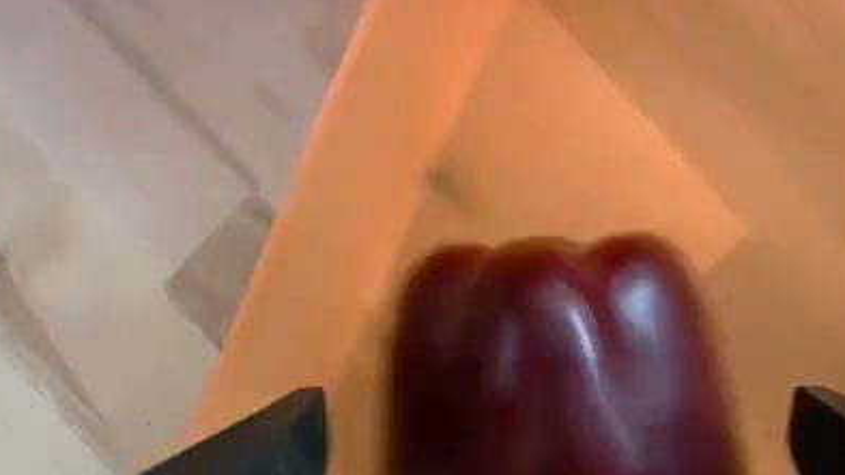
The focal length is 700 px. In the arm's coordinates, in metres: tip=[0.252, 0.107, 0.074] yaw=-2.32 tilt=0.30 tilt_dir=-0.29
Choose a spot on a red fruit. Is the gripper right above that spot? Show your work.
Red fruit: pixel (588, 450)
Where the gripper would land: (580, 391)
Error right in the image ~ 0.002 m
Error up in the image ~ -0.011 m
Image right, in the arm's axes = (cos(yaw), sin(yaw)) = (cos(-2.32), sin(-2.32)) = (-0.681, -0.732)
Image up, in the arm's axes = (-sin(yaw), cos(yaw)) = (0.732, -0.681)
Move = error right * image right + error up * image up = 0.002 * (-0.681, -0.732) + (-0.011) * (0.732, -0.681) = (-0.009, 0.006) m
New position = tip + move = (0.252, 0.107) + (-0.009, 0.006) = (0.243, 0.113) m
Length of the move = sqrt((-0.009)**2 + 0.006**2) = 0.011 m
Lined up (within 0.02 m)? 0.011 < 0.02, so yes
